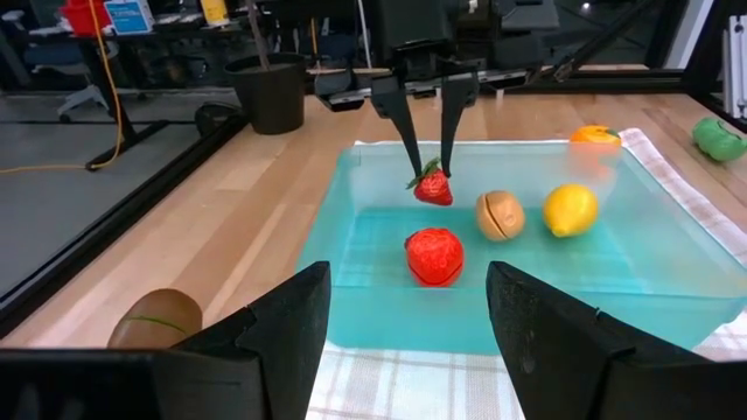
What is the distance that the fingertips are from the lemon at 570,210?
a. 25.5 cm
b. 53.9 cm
a
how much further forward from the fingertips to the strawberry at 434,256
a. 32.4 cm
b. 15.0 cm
b
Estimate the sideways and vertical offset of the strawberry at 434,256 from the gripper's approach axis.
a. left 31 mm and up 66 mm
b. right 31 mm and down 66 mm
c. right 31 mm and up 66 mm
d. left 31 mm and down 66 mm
b
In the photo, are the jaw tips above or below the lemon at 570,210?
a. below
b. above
a
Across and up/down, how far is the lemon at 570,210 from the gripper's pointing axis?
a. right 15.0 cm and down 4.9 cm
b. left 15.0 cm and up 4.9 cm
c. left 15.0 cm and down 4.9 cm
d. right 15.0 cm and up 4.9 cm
a
